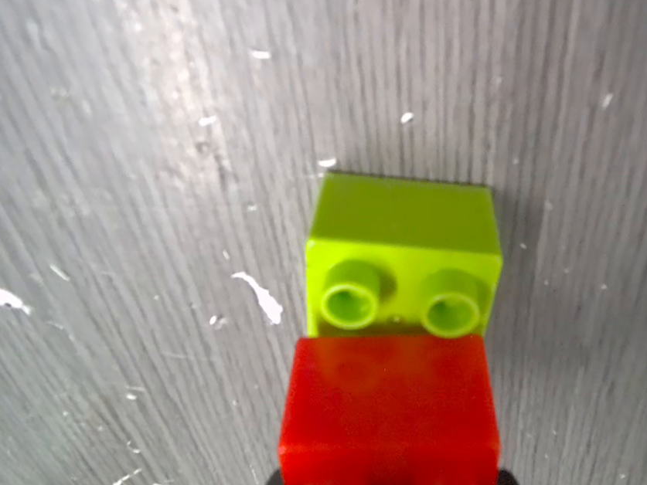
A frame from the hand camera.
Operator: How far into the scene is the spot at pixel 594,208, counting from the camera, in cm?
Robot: 9.2
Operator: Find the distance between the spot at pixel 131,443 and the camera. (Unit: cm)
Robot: 16.6
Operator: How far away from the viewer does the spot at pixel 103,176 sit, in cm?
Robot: 10.7
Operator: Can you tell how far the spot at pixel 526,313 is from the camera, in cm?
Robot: 11.1
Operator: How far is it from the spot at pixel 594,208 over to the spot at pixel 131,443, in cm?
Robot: 14.1
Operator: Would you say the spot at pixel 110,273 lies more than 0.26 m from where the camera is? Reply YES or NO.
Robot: NO.
